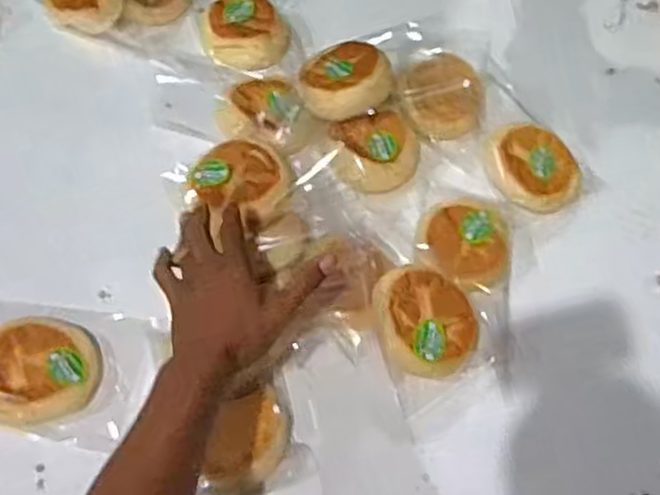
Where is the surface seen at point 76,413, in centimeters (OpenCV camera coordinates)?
(-22.3, 14.6, 65.7)

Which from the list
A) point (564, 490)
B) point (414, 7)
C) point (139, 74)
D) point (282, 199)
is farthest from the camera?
point (414, 7)

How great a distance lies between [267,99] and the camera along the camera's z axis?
2.557 ft

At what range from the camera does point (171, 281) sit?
62.8 centimetres

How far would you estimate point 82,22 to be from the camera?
839 millimetres

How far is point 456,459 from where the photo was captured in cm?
64.2

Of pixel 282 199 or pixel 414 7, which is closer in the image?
pixel 282 199

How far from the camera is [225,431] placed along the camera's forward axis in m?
0.627

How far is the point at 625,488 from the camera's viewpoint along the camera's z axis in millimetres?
633

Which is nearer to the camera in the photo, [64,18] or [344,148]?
[344,148]

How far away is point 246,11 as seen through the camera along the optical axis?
833 mm

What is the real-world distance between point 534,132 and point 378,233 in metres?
0.195

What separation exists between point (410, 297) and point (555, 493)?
8.50 inches

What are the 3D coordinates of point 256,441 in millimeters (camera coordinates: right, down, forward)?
(-63, 167, 634)

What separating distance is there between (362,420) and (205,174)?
28.3cm

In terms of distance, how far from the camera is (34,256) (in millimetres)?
738

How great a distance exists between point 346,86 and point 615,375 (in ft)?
1.272

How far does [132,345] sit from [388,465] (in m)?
0.258

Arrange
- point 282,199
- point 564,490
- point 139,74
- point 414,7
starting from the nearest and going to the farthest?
point 564,490, point 282,199, point 139,74, point 414,7

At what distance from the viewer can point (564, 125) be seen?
81.8 centimetres

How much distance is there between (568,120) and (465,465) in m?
0.409

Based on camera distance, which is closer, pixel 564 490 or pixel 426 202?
pixel 564 490

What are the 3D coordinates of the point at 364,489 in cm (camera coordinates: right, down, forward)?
(3.0, 21.3, 64.0)
